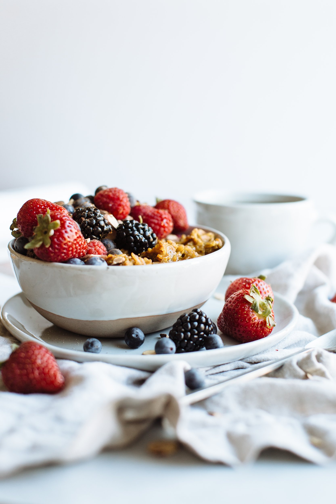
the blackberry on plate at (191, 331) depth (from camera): 39.2 centimetres.
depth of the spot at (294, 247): 58.8 centimetres.
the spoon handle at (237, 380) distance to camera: 35.6 centimetres.
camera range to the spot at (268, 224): 56.5 centimetres.
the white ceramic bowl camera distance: 39.0 centimetres.
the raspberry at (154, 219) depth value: 46.6 centimetres.
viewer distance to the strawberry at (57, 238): 38.1 centimetres.
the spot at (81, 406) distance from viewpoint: 32.5 centimetres.
